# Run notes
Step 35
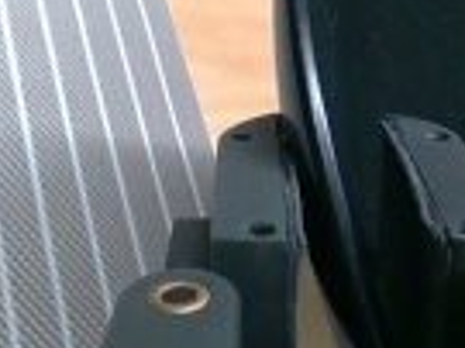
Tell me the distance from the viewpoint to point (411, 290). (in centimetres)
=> ~8.4 cm.
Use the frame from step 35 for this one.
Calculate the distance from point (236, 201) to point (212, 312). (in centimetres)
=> ~1.9 cm.
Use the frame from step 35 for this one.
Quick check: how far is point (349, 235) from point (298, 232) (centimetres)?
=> ~0.9 cm.
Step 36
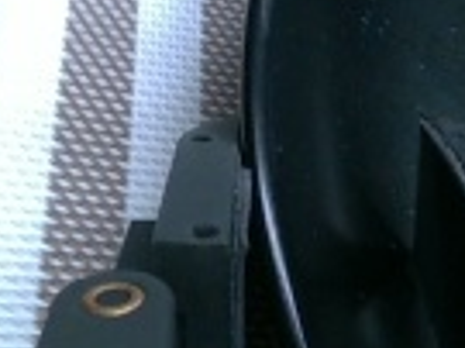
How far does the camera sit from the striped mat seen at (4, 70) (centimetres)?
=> ~11.5 cm.
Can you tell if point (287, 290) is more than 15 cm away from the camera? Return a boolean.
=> False
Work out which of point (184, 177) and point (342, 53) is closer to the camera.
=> Point (184, 177).
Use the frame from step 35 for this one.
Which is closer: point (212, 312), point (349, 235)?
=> Point (212, 312).
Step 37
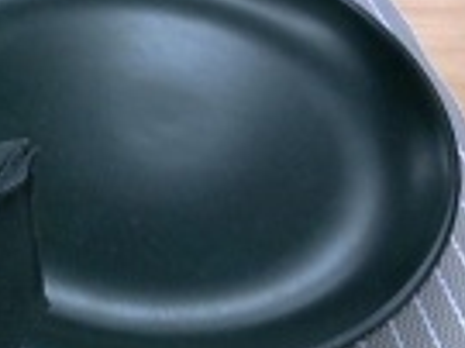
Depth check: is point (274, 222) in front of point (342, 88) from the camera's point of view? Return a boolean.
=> True
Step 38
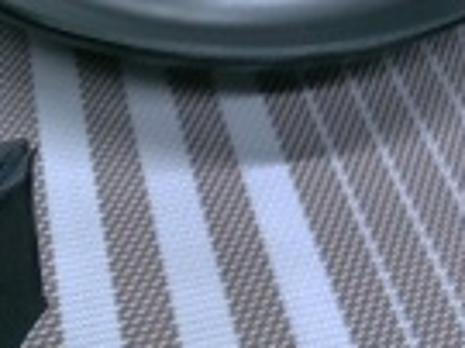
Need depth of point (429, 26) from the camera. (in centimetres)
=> ~17.5 cm.
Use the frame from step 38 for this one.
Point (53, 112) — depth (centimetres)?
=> ~18.9 cm.
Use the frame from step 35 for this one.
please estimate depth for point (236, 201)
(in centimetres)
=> ~8.6 cm.
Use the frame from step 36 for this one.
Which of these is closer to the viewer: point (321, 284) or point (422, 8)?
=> Point (321, 284).
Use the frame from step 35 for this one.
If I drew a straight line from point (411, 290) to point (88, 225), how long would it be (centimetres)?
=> ~12.9 cm.
